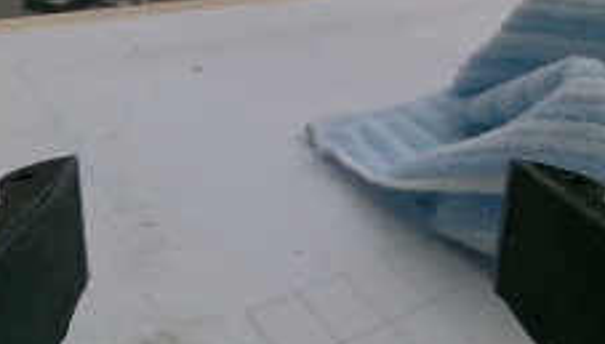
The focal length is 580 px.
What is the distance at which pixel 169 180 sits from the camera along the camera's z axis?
9.36 inches

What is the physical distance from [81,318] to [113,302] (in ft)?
0.04

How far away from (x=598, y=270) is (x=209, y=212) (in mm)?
162

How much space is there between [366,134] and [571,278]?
0.686ft

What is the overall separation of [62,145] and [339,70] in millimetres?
177

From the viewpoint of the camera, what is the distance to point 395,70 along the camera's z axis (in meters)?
0.37

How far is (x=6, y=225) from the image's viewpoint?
0.07 m

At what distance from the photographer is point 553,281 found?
0.09 m

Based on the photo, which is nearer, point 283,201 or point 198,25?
point 283,201

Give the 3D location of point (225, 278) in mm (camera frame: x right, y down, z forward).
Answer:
(-27, 36, 196)

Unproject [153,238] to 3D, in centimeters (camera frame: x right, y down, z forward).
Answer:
(-5.5, 2.4, 20.7)

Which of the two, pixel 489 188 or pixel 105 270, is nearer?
pixel 105 270

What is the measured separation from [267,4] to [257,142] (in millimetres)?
210

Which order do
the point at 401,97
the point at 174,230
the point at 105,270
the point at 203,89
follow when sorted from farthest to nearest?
the point at 401,97
the point at 203,89
the point at 174,230
the point at 105,270

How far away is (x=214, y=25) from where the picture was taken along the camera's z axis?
1.299 feet

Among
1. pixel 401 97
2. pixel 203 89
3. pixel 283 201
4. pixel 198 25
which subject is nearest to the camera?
pixel 283 201

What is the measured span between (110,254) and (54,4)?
2.17m

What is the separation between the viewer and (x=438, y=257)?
0.22 meters

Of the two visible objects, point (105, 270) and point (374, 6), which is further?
point (374, 6)

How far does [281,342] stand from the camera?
0.18 metres

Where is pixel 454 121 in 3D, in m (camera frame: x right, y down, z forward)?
(0.075, -0.026, 0.301)

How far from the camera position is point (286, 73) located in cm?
34.4

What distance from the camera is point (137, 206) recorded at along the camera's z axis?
220 millimetres
